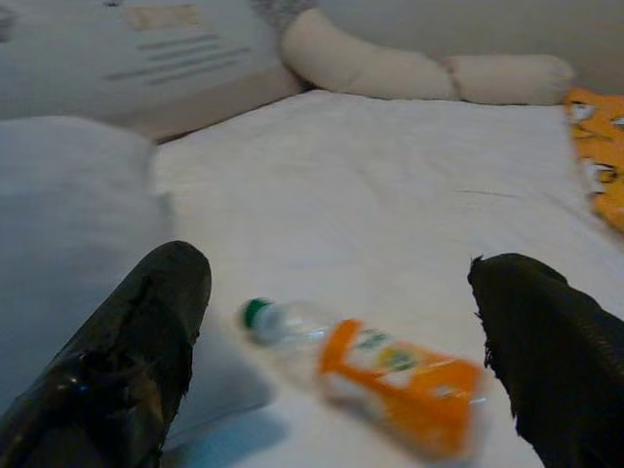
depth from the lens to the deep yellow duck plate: No deep yellow duck plate in view.
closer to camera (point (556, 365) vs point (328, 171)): Point (556, 365).
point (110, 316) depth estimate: 6.7 centimeters.
